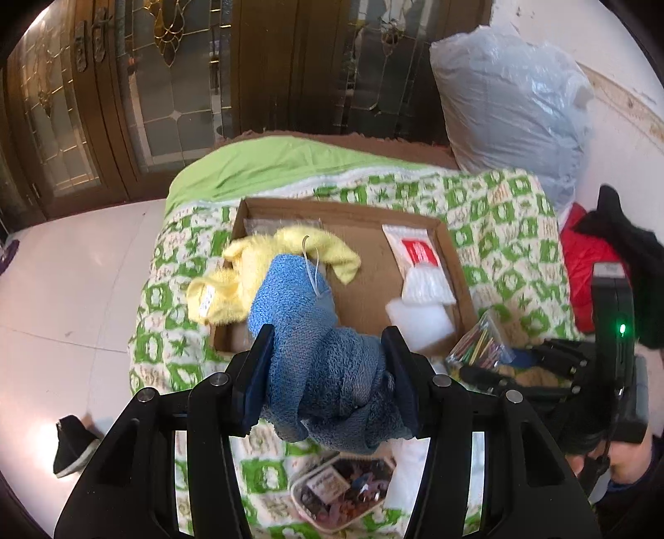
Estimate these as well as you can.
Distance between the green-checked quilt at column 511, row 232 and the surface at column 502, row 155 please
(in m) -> approximately 0.214 metres
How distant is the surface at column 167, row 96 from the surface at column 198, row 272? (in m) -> approximately 0.942 metres
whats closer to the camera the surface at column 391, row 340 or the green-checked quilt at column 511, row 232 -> the surface at column 391, row 340
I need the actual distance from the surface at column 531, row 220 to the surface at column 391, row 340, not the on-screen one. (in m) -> approximately 0.396 metres
